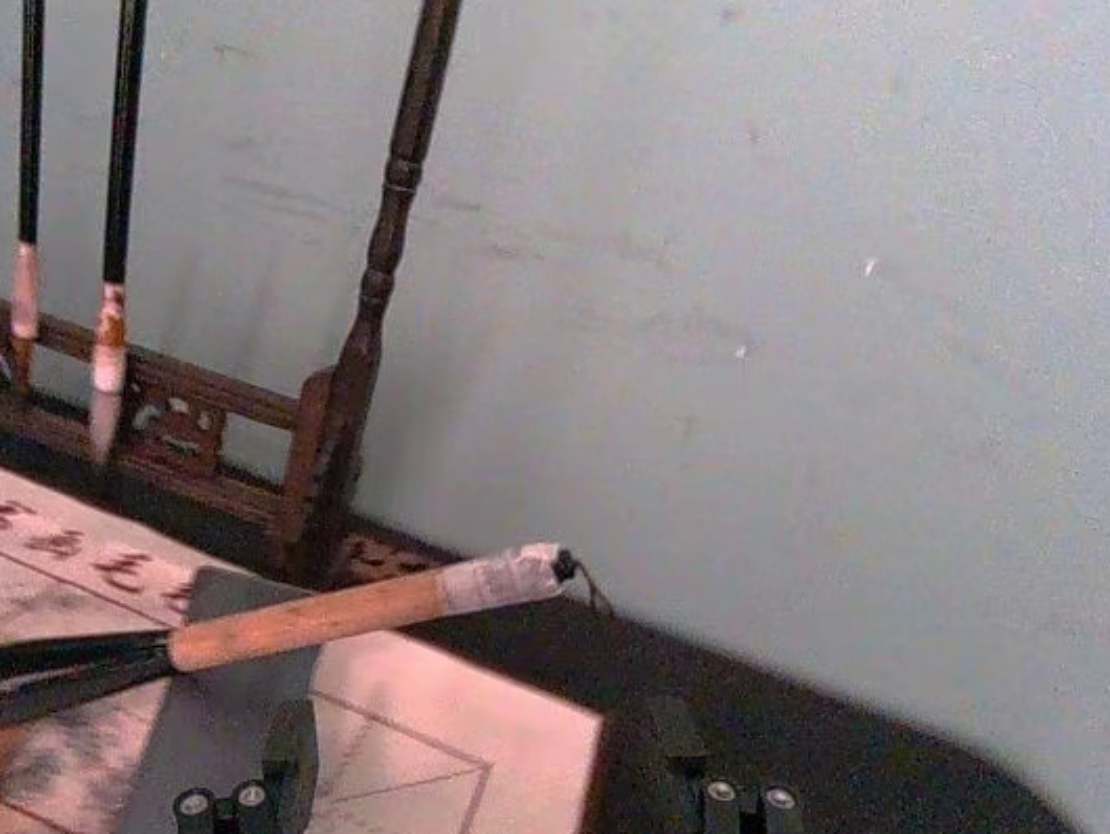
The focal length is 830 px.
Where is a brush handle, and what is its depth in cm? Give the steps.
Location: (528, 573)
Endpoints: (170, 657), (570, 564)
Apparent size = √((570 − 170)² + (657 − 564)²) = 411 px
Actual size ≈ 11.6 cm
Depth = focal length × actual size / apparent size = 830 × 11.6 / 411 = 23.4 cm
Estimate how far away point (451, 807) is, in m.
0.305
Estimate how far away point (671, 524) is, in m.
0.428
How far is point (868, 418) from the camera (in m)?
0.380
